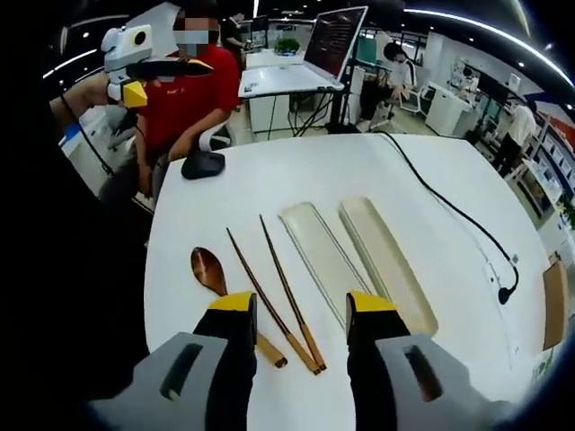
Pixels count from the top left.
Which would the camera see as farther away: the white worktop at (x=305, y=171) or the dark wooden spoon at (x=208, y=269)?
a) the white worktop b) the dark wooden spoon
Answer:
a
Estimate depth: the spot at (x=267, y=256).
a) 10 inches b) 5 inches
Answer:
a
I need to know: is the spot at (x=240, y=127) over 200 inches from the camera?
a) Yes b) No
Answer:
b
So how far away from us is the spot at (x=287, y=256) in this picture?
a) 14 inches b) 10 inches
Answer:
b
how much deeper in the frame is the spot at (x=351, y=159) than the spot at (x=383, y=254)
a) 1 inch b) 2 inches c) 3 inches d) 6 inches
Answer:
d
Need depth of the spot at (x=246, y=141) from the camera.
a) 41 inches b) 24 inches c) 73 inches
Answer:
c
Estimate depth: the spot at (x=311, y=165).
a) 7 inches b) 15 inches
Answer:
b
